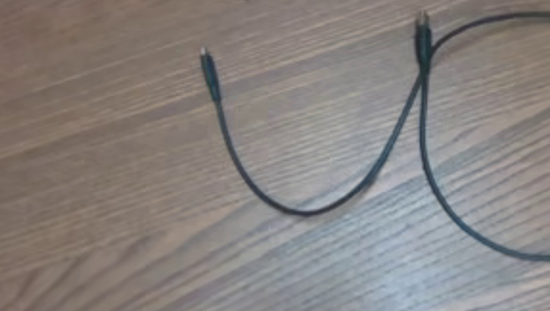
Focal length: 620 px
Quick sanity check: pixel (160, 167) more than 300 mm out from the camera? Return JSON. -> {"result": true}
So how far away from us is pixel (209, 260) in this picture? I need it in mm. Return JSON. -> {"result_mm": 470}
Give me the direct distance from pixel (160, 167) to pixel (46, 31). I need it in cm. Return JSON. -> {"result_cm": 14.4}
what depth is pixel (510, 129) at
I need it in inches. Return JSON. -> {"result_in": 18.4}
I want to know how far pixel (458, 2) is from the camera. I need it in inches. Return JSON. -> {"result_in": 19.8}
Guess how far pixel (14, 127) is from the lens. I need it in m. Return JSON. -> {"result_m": 0.519}
